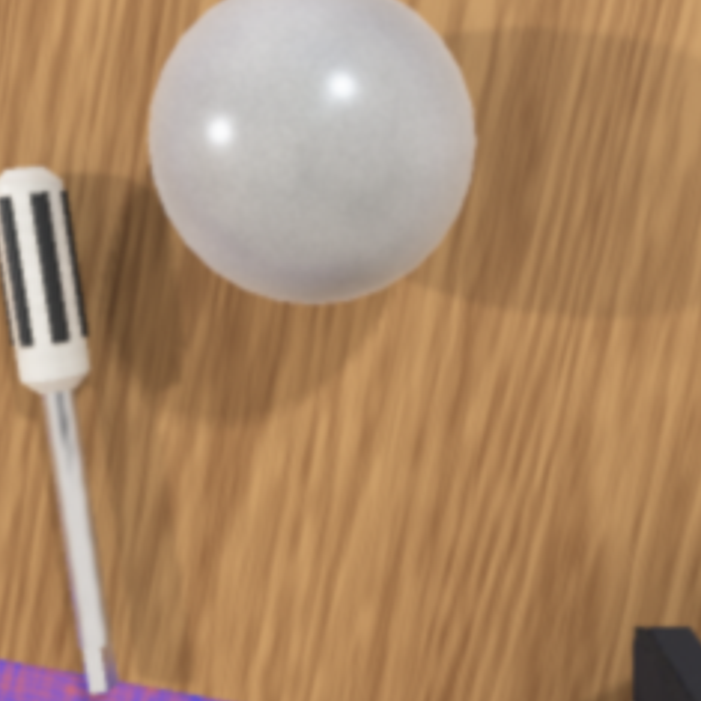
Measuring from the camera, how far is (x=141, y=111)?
0.652 ft

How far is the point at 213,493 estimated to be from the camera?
211 mm

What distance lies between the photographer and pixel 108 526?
21.3 centimetres

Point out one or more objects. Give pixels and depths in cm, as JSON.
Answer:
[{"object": "ball", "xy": [311, 138], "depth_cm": 14.2}, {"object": "screwdriver", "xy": [55, 371], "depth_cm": 19.4}]

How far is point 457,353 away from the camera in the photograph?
20.4 cm

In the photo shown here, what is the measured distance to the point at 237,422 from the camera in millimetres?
208

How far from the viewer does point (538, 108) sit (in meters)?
0.195

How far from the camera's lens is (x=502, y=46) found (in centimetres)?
19.3

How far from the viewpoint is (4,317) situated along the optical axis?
207 mm
